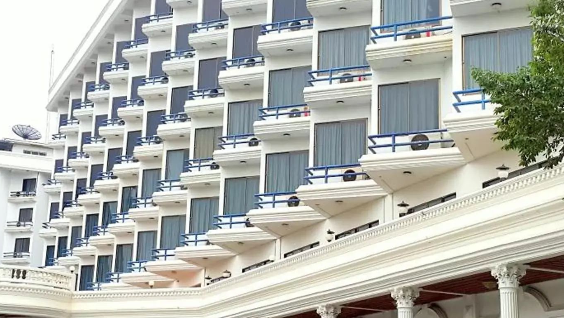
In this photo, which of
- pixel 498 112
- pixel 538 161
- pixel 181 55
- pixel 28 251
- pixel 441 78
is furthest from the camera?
pixel 28 251

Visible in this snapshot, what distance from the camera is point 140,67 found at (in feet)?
182

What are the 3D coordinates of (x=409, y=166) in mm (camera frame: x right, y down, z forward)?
(3527, 193, 25625)

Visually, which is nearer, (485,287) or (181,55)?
(485,287)

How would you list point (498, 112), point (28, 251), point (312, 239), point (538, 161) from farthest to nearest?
point (28, 251), point (312, 239), point (538, 161), point (498, 112)

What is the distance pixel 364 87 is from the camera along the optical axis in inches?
1166

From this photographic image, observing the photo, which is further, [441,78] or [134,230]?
[134,230]

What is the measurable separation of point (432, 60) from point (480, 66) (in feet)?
9.85

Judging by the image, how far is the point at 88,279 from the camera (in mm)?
54572

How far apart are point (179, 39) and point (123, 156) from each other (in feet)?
26.0

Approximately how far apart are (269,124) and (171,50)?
1811cm

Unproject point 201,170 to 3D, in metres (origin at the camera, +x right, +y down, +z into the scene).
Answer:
(-3.55, 0.51, 41.64)

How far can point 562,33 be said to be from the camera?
1410 centimetres

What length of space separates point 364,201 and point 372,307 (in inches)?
189

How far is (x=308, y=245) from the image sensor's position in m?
32.8

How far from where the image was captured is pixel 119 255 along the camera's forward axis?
50.6m

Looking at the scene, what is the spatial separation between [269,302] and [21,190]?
5071 cm

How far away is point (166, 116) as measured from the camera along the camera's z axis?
156 feet

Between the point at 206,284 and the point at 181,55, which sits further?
the point at 181,55

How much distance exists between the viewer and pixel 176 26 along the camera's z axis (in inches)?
1978

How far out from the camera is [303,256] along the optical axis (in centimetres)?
2645

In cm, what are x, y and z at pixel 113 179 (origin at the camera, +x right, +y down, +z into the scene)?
(-961, 117, 5410)

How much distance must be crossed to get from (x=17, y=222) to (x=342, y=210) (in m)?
49.0
